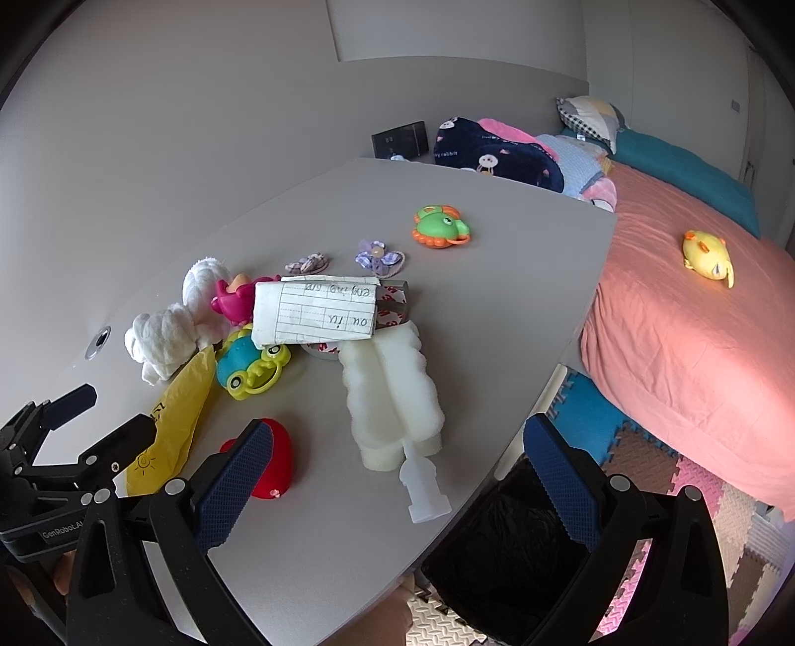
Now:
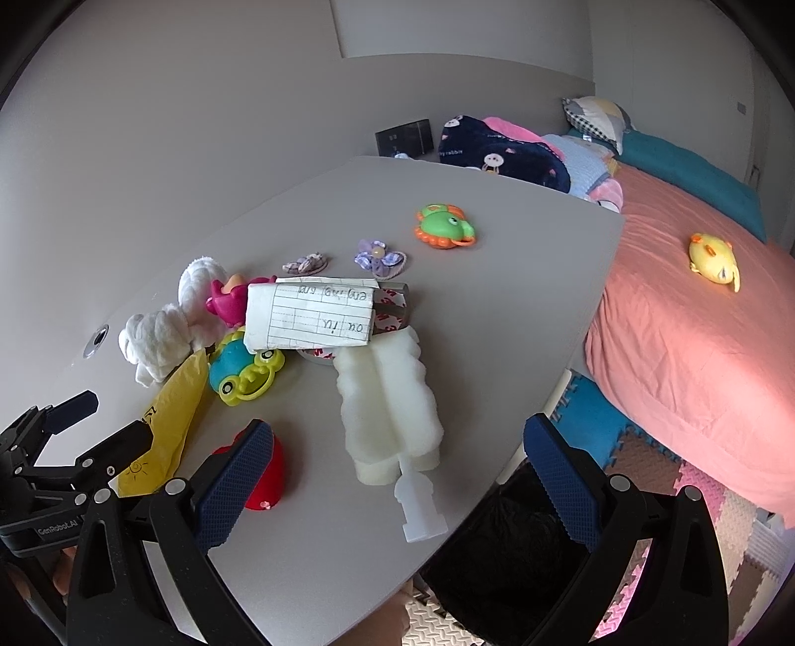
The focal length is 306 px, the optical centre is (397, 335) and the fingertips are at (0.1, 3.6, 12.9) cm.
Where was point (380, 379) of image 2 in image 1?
[384, 370]
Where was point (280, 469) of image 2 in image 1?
[288, 459]
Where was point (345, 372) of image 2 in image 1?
[350, 364]
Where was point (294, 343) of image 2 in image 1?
[301, 338]
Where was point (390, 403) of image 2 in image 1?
[393, 392]
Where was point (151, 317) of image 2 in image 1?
[158, 316]
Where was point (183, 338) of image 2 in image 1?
[189, 337]
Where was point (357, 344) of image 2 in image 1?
[362, 337]
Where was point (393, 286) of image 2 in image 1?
[394, 283]
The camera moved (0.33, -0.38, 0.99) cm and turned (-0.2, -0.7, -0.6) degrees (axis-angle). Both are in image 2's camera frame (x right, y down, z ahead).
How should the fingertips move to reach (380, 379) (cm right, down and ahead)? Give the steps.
Match in image 1: (384, 370)
Lens distortion: small
Corrected for the turn = (384, 370) rotated by (0.2, 0.7, 0.6) degrees = (387, 369)
Parallax in y = 369 - 379 = -10 px
Pixels from centre = 369 - 335 = 34 px
Depth = (focal length · move down - pixels from centre · move ahead) / parallax = (306 · (-0.38) - 34 · 0.99) / (-10) = (-116.28 - 33.66) / (-10) = -149.94 / (-10) = 15.0 cm
Right of the camera = (x - centre x) · depth / focal length = (380 - 397) · 15.0 / 306 = -0.8 cm
Down from the camera = (y - centre y) · depth / focal length = (379 - 335) · 15.0 / 306 = 2.2 cm
From the fingertips = (right, down, depth) - fingertips = (-0.8, 2.2, 15.0) - (0.1, 3.6, 12.9) = (-0.9, -1.4, 2.1) cm
Between the fingers? no
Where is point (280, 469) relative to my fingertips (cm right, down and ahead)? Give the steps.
Match in image 1: (288, 459)
Lens distortion: too large to triangulate
Estimated depth ≈ 13.8 cm
Right of the camera ≈ -6.0 cm
Down from the camera ≈ 6.9 cm
From the fingertips = (right, down, depth) - fingertips = (-6.0, 6.9, 13.8) - (0.1, 3.6, 12.9) = (-6.1, 3.3, 0.9) cm
Between the fingers? no
